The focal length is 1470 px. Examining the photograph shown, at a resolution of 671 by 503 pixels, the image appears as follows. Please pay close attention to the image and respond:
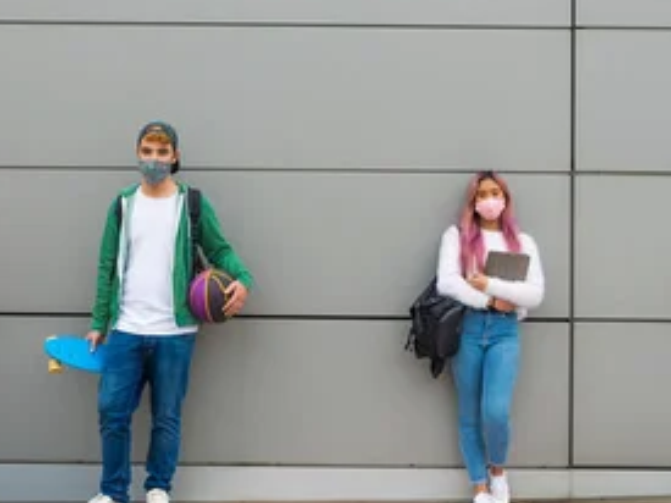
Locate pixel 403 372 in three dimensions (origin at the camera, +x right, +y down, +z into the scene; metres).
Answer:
(0.39, 0.69, 8.51)

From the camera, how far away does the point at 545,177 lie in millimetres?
8469

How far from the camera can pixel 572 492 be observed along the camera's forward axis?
8.52m

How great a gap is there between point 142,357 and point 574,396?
2487 mm

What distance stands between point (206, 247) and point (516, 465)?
220cm

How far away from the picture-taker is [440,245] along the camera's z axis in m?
8.41

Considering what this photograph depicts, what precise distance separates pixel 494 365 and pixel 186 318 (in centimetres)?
170

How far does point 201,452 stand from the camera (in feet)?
27.9

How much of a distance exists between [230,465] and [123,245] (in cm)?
150

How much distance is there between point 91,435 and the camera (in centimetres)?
853

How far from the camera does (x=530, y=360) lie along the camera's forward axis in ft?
27.9

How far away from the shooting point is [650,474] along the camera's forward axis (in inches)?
335

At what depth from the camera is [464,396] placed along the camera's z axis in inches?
323

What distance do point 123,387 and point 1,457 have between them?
1121mm

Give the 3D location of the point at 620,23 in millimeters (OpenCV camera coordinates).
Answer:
(1647, -1315, 8432)

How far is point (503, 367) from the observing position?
319 inches

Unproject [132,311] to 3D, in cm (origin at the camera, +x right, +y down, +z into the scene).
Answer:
(-108, 32, 787)
